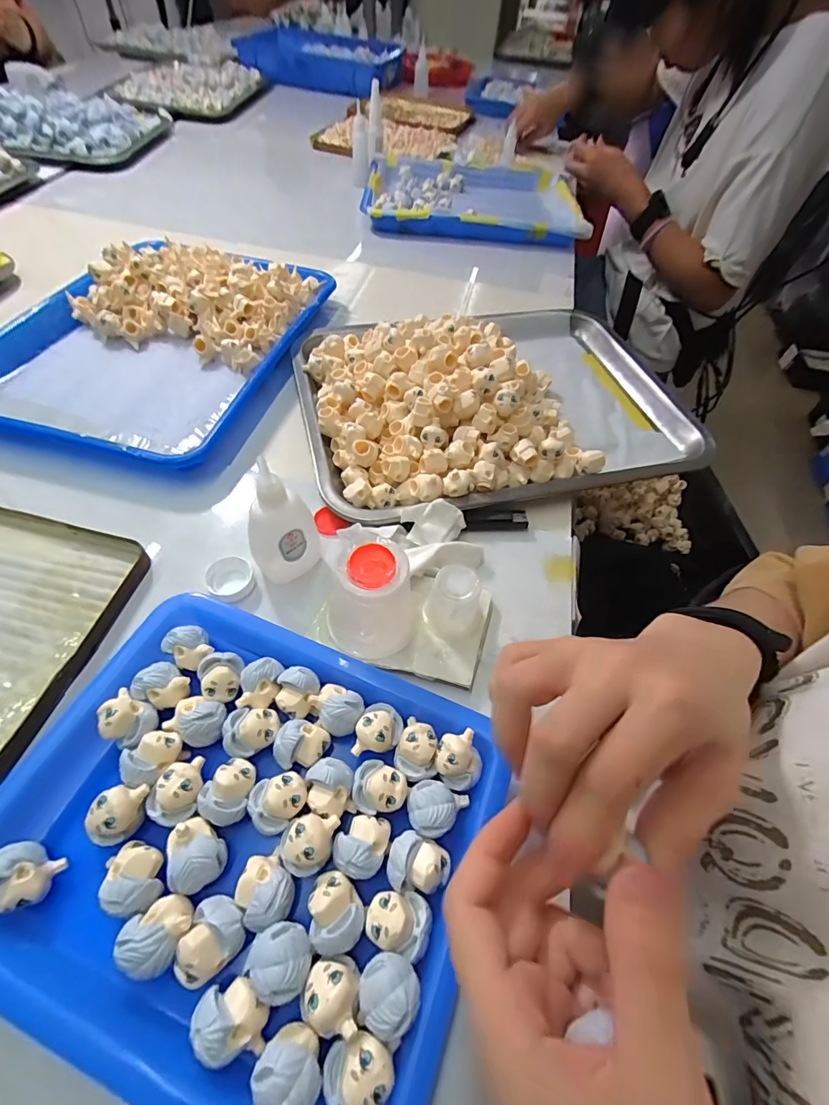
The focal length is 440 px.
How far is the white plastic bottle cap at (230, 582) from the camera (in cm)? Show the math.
Opposite edges: (205, 580), (255, 580)
Actual span ≈ 3.4 cm
Apparent span = 255 − 205 = 50 px
Depth = focal length × actual span / apparent span = 440 × 3.4 / 50 = 29.9 cm
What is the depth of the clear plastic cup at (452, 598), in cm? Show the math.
Opposite edges: (452, 564), (452, 640)
Actual span ≈ 4.7 cm
Apparent span = 640 − 564 = 76 px
Depth = focal length × actual span / apparent span = 440 × 4.7 / 76 = 27.2 cm
